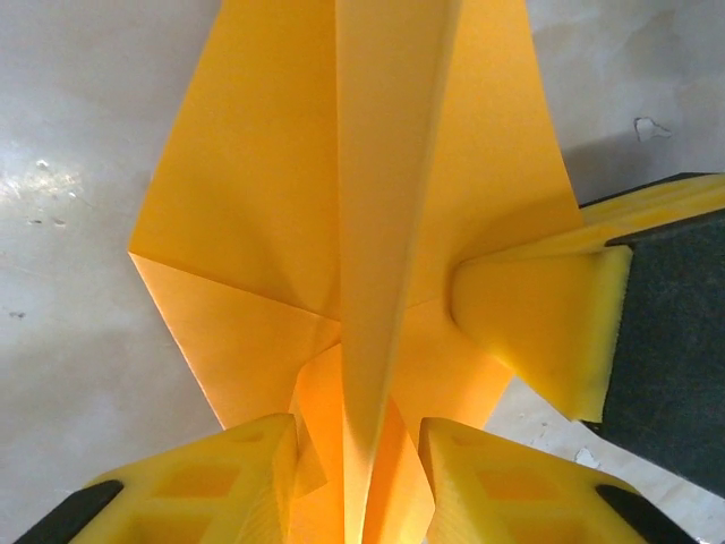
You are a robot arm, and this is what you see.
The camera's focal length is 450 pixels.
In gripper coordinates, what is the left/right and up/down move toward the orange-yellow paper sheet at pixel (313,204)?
left by 0.010m, up by 0.044m
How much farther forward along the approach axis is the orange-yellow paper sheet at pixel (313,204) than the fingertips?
about 0.022m
